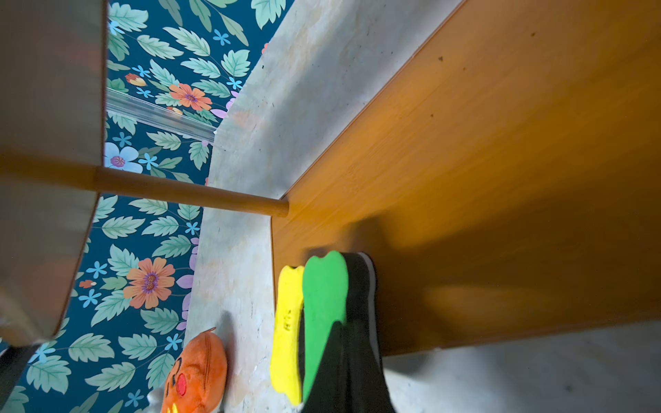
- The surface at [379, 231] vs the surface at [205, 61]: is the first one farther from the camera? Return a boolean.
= false
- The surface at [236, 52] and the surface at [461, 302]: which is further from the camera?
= surface at [236, 52]
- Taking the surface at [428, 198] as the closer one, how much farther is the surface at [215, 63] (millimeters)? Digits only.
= 364
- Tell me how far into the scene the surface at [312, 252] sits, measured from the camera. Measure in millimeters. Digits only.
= 178
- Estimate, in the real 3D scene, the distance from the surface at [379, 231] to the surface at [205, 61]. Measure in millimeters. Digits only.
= 540
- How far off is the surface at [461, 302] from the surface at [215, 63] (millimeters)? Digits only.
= 580
